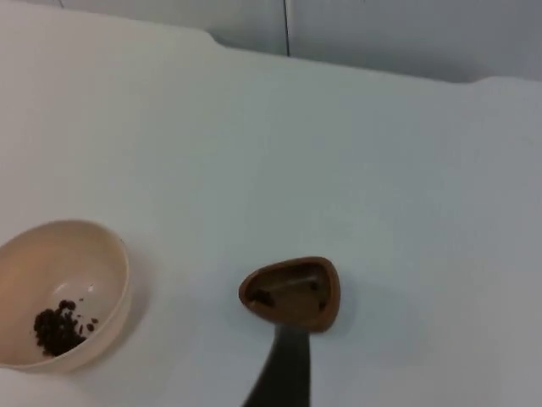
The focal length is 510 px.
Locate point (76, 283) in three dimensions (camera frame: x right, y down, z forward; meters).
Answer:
(-0.197, 0.067, 0.529)

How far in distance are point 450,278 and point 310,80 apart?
0.344 metres

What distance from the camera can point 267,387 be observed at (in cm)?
8.8

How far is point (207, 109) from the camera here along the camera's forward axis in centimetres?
68.8

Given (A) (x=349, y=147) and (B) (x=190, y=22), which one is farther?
(B) (x=190, y=22)

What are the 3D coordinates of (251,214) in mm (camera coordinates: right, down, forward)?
(-20, -4, 571)

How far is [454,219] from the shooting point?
0.541 m

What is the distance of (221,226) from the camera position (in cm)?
56.5

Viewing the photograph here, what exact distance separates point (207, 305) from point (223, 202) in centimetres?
13.2

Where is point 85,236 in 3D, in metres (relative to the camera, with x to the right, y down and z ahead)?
(-0.179, 0.017, 0.504)

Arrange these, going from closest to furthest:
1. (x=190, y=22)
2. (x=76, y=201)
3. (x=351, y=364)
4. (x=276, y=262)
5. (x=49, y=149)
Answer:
1. (x=351, y=364)
2. (x=276, y=262)
3. (x=76, y=201)
4. (x=49, y=149)
5. (x=190, y=22)

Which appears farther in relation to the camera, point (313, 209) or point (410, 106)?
point (410, 106)

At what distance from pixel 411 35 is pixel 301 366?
2.164 feet

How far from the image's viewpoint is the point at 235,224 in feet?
1.854

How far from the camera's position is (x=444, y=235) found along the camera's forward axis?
53.0 cm

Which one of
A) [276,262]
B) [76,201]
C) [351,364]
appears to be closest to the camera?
[351,364]

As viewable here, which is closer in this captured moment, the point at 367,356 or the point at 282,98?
the point at 367,356

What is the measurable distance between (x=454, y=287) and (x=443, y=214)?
0.290 ft

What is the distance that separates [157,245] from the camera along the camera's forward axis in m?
0.558

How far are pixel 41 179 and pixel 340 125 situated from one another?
0.374 metres

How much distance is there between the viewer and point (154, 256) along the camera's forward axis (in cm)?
55.0

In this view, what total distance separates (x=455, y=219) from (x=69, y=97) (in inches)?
21.25

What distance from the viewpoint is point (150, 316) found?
1.657 ft
